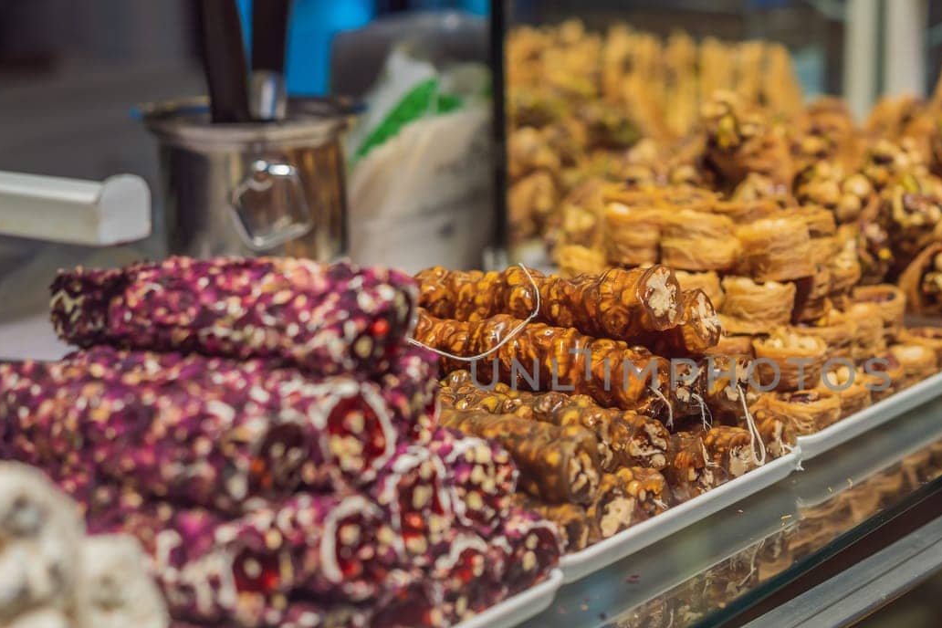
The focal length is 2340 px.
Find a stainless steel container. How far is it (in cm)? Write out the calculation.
Position in the image: (254, 180)
Opposite edges: (161, 170), (346, 190)
Size in the image = sqrt((346 - 161)^2 + (190 - 170)^2) = 186 px
Actual size: about 11.1 cm
Distance = focal length * actual size / size in the image = 2340 * 11.1 / 186 = 139.6 cm
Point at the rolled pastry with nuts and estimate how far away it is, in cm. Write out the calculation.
Position in the image: (243, 309)
Opposite edges: (49, 301), (412, 319)
Size in the image = sqrt((412 - 49)^2 + (319 - 301)^2) = 363 px
Actual size: about 15.8 cm
Distance = focal length * actual size / size in the image = 2340 * 15.8 / 363 = 101.9 cm
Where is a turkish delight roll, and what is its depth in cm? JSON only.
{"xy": [188, 423], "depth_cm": 94.9}
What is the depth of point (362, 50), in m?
1.640
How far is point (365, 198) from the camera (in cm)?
158.7
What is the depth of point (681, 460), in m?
1.175
